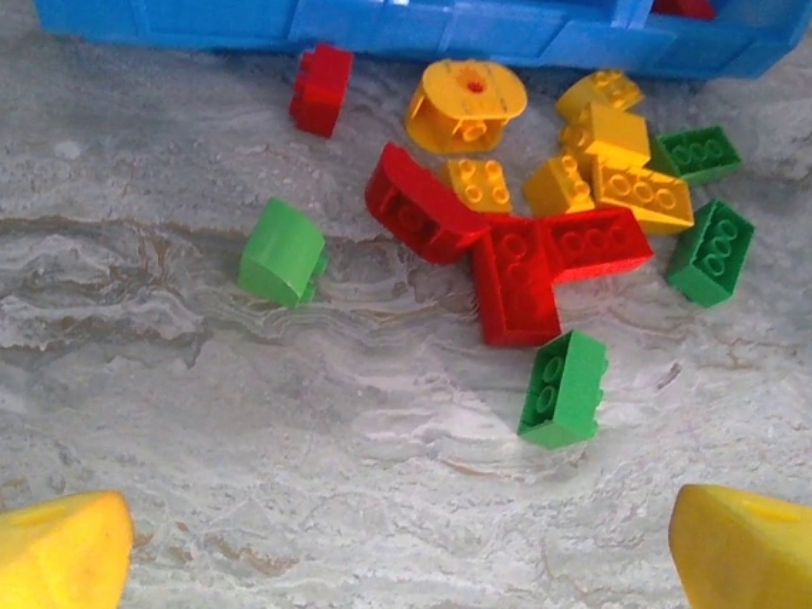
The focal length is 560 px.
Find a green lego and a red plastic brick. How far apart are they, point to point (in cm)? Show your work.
Green lego: at (564, 394), depth: about 24.5 cm
Red plastic brick: at (422, 213), depth: about 26.9 cm
Difference across the image: about 10.4 cm
Depth difference = 26.9 - 24.5 = 2.4 cm
Distance = sqrt(difference across the image^2 + depth difference^2) = sqrt(10.4^2 + 2.4^2) = 10.7 cm
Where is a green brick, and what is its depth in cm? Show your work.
Position in the image: (711, 251)
Opposite edges: (679, 242), (743, 265)
Size in the image = sqrt((743 - 679)^2 + (265 - 242)^2) = 68 px
Physical size: about 3.8 cm
Distance from the camera = focal length * physical size / size in the image = 560 * 3.8 / 68 = 31.3 cm
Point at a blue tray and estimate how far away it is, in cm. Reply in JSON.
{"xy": [584, 17], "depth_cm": 31.5}
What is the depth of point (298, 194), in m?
0.280
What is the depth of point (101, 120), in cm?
26.2
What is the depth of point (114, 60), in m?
0.277
